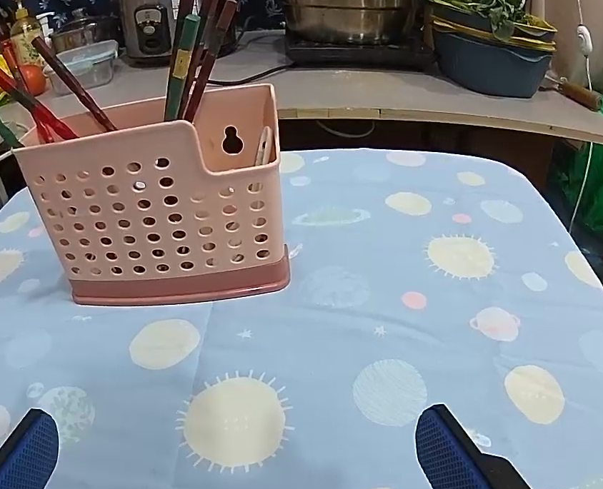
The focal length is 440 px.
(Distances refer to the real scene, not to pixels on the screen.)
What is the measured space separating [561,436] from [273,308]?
0.739 feet

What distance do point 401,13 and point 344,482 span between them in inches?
30.62

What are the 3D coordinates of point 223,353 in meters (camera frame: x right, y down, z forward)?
(-0.053, 0.074, 0.291)

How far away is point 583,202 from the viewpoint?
31.31 inches

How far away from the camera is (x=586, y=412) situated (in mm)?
240

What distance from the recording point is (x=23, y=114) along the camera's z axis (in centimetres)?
68.7

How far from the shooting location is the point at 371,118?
602 mm

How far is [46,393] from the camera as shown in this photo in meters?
0.26

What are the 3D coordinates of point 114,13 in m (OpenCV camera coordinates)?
(-0.488, -0.660, 1.034)

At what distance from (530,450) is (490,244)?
20.7 cm

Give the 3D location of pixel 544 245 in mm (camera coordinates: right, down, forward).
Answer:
(240, -5, 389)

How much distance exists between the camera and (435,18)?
2.262 feet

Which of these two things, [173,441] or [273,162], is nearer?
[173,441]

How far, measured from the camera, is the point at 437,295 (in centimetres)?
33.3

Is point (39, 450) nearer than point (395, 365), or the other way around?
point (39, 450)

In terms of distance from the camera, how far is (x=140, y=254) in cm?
31.0

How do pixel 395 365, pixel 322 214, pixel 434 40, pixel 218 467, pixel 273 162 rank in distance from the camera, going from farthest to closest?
pixel 434 40 > pixel 322 214 > pixel 273 162 > pixel 395 365 > pixel 218 467

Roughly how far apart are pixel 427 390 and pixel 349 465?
72 mm

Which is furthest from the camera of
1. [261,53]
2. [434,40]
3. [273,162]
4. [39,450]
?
[261,53]

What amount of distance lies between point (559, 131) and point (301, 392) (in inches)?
23.58

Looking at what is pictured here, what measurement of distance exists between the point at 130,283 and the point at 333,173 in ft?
0.86

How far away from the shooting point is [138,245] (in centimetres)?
30.5
